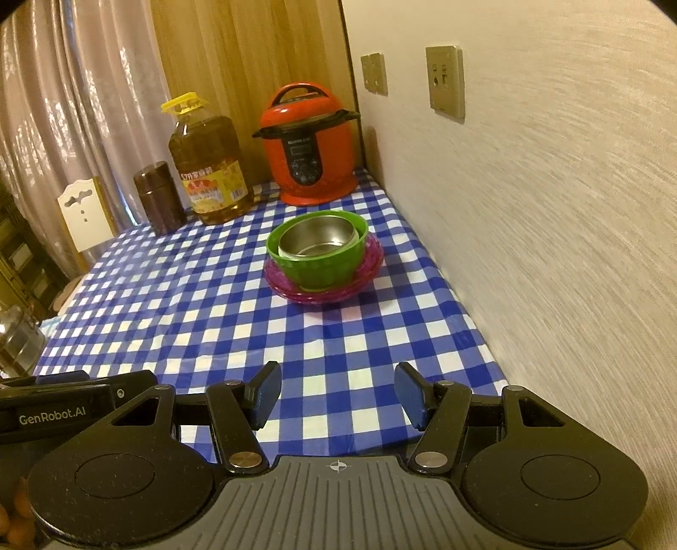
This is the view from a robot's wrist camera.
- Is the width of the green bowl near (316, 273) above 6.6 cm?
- Yes.
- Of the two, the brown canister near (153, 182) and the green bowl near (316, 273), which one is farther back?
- The brown canister.
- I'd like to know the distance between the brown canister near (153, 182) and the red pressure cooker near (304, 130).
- 44.1 cm.
